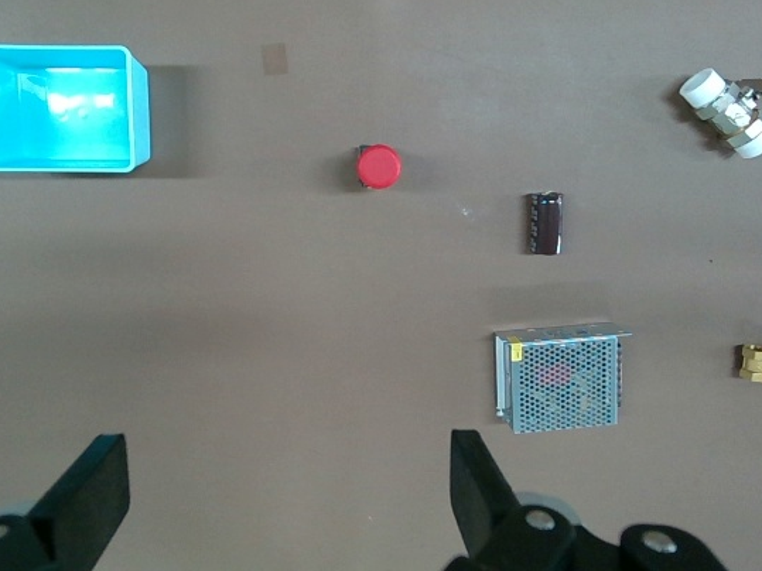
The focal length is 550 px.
1. Would the button go between two walls 4 in apart? Return JSON.
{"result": true}
2. How far is the box @ [55, 109] away from the button @ [379, 167], in inches? Return JSON.
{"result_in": 12.9}
3. Along the viewing direction, how far away is the box, in inches? Return JSON.
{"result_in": 21.2}
